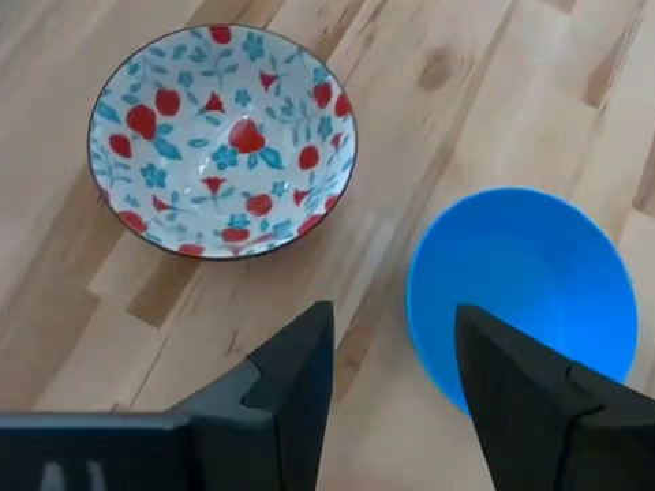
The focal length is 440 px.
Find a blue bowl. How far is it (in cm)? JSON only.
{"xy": [517, 258], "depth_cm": 26.9}
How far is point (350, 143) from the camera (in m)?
0.215
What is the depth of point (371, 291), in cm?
25.6
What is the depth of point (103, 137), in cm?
19.9
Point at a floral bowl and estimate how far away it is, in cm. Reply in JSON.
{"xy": [224, 123], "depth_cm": 25.1}
